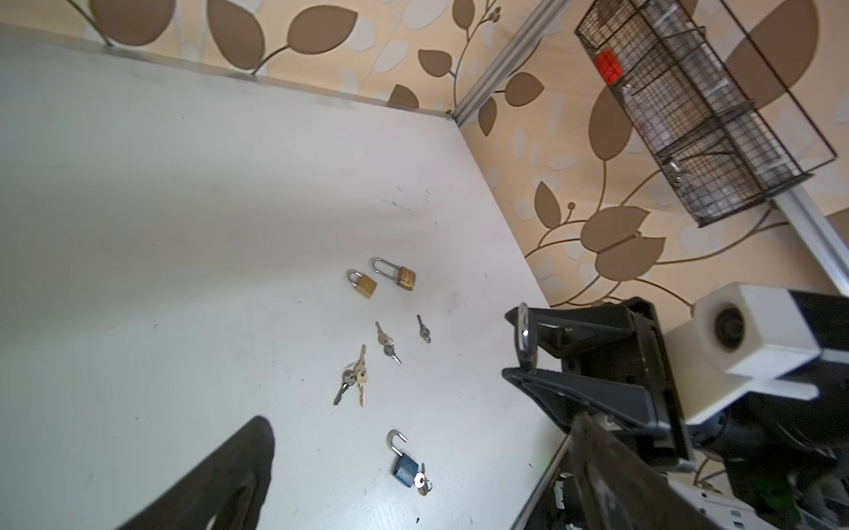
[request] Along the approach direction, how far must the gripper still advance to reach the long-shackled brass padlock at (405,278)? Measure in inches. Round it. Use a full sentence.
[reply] Ignoring sideways offset, the long-shackled brass padlock at (405,278) is ahead of the fingertips along the gripper's pointing direction by 13 inches.
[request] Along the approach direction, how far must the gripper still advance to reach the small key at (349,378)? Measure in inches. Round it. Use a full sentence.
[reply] Ignoring sideways offset, the small key at (349,378) is ahead of the fingertips along the gripper's pointing direction by 8 inches.
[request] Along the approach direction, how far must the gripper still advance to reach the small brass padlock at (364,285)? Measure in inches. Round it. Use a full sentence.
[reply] Ignoring sideways offset, the small brass padlock at (364,285) is ahead of the fingertips along the gripper's pointing direction by 12 inches.
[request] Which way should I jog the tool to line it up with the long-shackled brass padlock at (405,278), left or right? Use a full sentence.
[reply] From the hand's current position, the long-shackled brass padlock at (405,278) is to the left.
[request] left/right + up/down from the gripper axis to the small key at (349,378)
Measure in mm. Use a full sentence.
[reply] The in-plane displacement from the gripper axis to the small key at (349,378) amounts to 86 millimeters left and 185 millimeters down.
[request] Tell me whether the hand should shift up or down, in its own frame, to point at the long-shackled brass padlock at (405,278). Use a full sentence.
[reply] In the gripper frame, the vertical direction toward the long-shackled brass padlock at (405,278) is down.
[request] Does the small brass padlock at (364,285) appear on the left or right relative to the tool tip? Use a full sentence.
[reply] To bring the tool in line with the small brass padlock at (364,285), nudge it left.
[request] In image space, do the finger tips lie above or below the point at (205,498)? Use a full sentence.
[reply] In the picture, the finger tips are above the point at (205,498).
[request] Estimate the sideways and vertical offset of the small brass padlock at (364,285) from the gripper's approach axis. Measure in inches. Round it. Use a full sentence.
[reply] The in-plane displacement from the gripper axis to the small brass padlock at (364,285) amounts to 3 inches left and 5 inches down.
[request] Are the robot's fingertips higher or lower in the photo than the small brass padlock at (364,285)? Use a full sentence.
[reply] The robot's fingertips are lower in the photo.
